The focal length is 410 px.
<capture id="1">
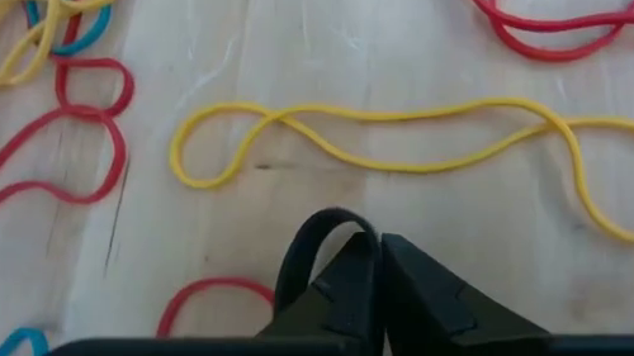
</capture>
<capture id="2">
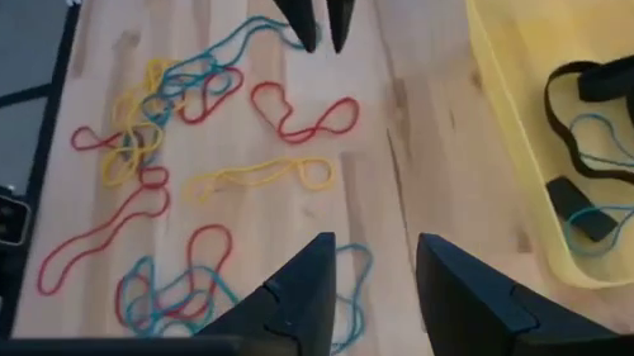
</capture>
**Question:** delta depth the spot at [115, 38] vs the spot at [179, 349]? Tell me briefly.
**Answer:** By about 47.5 cm.

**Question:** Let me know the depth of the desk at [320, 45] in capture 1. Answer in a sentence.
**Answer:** I'd estimate 12.9 cm.

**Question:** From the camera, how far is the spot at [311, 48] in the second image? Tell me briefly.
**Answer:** Close to 33.3 cm.

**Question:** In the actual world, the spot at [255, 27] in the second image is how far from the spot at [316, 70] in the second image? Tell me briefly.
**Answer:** About 9.9 cm apart.

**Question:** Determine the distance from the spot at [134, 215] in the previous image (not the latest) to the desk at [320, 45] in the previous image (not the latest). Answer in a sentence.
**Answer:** My estimate is 7.8 cm.

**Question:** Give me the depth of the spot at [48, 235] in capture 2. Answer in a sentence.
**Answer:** The depth is 41.9 cm.

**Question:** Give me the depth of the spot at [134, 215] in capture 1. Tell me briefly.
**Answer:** 13.2 cm from the camera.

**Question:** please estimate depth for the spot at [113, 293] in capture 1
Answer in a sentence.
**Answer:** The spot at [113, 293] in capture 1 sits about 12.7 cm away.

